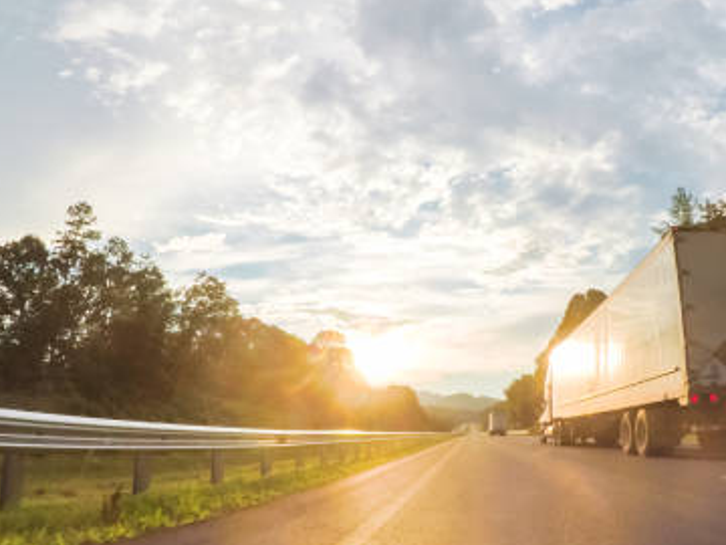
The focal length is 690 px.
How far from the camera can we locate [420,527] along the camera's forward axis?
6.38 m

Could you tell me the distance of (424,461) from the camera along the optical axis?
70.6 ft

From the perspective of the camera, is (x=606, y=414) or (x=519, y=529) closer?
(x=519, y=529)

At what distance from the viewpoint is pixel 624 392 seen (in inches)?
745

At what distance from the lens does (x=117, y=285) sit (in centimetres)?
6127

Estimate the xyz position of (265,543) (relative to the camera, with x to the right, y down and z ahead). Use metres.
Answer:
(-0.79, 2.19, 5.54)

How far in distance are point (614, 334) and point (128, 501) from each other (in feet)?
53.0

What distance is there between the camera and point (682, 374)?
1448 centimetres

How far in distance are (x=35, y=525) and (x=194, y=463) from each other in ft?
49.4

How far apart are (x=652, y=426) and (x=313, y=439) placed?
27.5 feet

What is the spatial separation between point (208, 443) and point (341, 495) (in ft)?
6.84

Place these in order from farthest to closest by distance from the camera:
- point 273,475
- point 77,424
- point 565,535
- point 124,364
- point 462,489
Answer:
point 124,364, point 273,475, point 462,489, point 77,424, point 565,535

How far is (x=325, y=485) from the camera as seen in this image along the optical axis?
12161 millimetres

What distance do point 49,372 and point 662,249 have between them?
166ft

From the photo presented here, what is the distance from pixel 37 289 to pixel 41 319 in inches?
109

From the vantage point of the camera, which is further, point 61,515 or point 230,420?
point 230,420

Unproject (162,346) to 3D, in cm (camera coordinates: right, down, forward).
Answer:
(-1814, 667, 6217)

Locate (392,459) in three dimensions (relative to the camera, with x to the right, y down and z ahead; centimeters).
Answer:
(101, 648, 2389)

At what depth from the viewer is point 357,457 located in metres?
22.8

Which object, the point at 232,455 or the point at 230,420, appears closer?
the point at 232,455

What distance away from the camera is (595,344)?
22.5m

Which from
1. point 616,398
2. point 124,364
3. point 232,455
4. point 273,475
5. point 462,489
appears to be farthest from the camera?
point 124,364

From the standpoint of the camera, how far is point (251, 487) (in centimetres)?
1017
